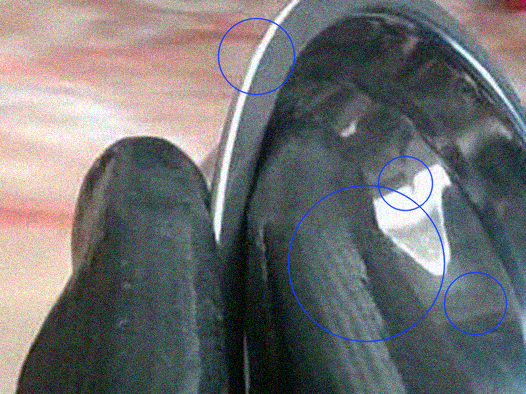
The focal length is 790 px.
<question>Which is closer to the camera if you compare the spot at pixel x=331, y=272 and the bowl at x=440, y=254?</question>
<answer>The spot at pixel x=331, y=272</answer>
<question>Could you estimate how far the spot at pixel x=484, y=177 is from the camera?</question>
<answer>0.190 meters</answer>
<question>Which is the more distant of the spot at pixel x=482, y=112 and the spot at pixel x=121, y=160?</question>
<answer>The spot at pixel x=482, y=112</answer>
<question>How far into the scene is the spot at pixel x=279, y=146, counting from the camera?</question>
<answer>0.092 meters</answer>
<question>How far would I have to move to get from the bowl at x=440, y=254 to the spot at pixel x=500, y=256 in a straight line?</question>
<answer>0.016 meters</answer>
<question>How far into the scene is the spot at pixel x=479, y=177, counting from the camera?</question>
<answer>0.190 meters</answer>
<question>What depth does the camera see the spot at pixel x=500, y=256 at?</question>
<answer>0.194 meters</answer>
